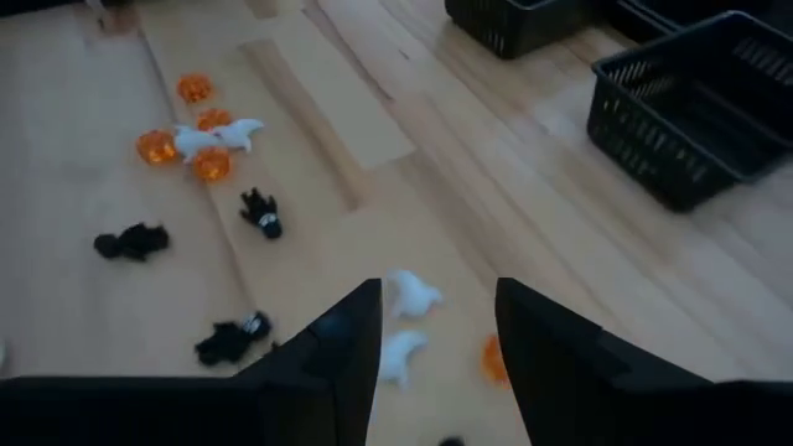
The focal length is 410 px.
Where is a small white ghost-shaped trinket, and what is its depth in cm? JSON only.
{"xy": [416, 295], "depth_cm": 20.9}
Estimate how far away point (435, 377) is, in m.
0.20
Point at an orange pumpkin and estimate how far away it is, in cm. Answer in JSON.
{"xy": [155, 146], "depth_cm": 26.1}
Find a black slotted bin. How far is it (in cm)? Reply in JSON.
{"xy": [725, 123], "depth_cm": 31.1}
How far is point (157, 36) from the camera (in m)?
0.34
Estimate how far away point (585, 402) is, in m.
0.06
